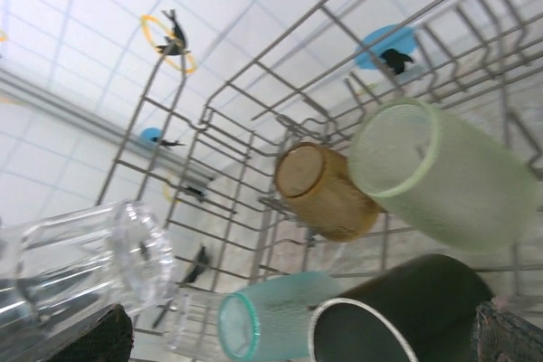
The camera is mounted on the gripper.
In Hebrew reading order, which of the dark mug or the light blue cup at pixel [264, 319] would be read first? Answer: The dark mug.
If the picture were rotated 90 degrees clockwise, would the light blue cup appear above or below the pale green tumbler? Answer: Above.
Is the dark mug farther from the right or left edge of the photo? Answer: Left.
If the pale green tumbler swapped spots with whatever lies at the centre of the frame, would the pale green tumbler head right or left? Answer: Left.
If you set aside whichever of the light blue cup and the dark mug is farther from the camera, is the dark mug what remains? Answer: Yes.
